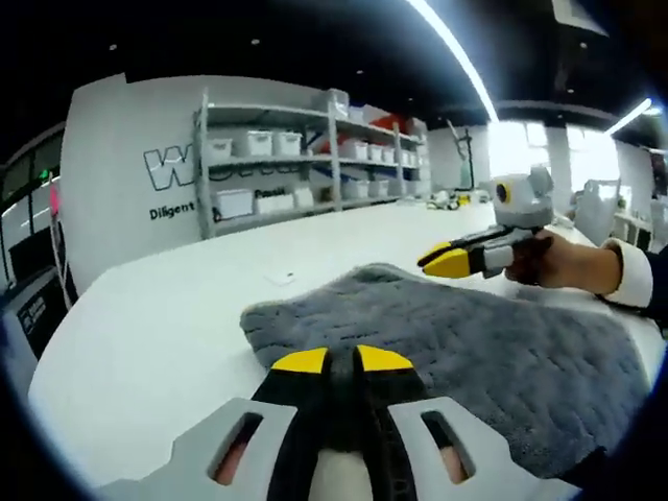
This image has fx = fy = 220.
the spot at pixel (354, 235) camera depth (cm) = 59.0
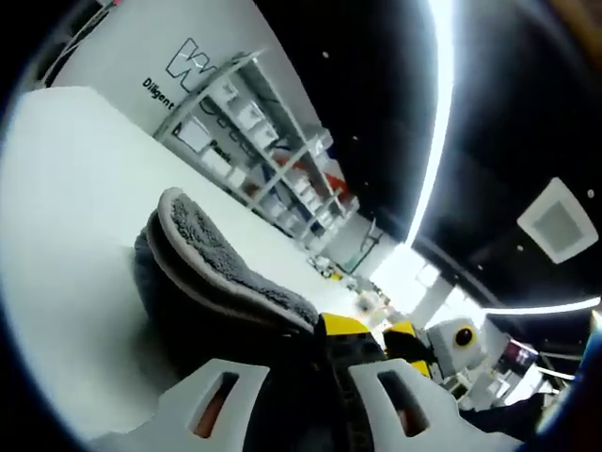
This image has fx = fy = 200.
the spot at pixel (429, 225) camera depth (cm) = 401.4
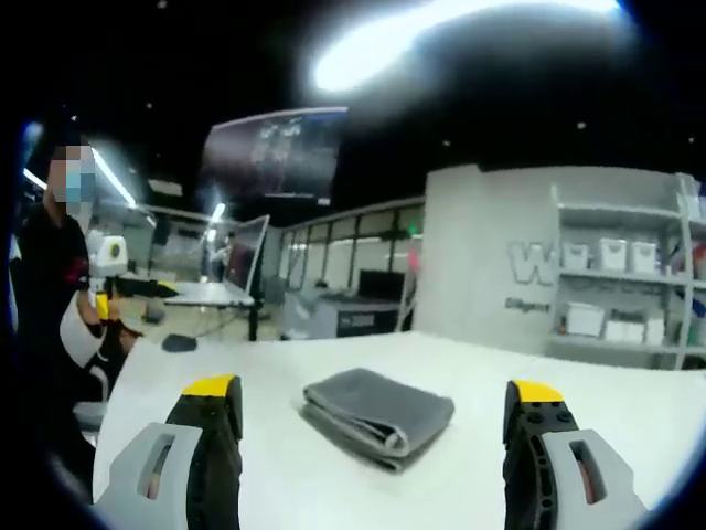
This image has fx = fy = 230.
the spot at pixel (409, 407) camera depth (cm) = 27.7
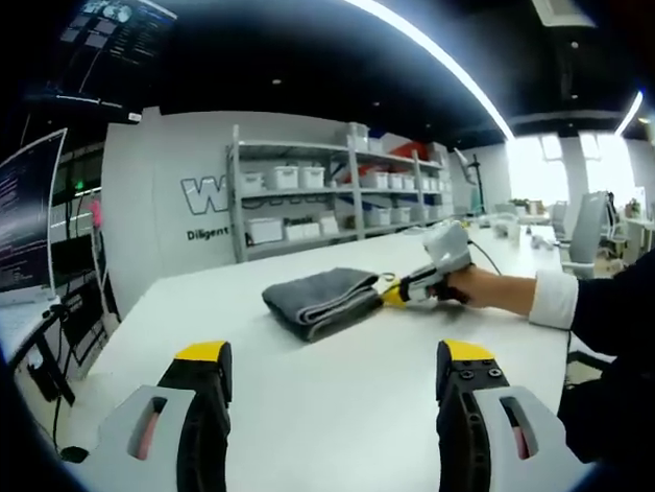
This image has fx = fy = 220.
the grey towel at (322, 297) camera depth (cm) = 34.3
